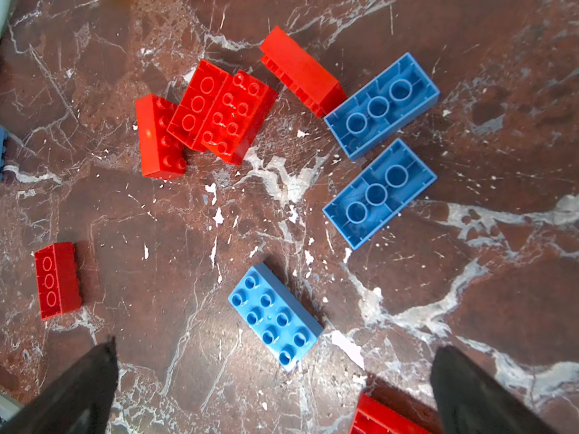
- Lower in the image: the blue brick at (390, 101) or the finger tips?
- The finger tips are lower in the image.
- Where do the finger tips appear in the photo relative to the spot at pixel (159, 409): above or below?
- The finger tips appear above the spot at pixel (159, 409) in the photo.
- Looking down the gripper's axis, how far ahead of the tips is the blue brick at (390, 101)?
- About 14.6 cm along the axis.
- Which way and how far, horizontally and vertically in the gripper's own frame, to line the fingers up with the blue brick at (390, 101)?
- Go 7.7 cm right and 3.5 cm up.
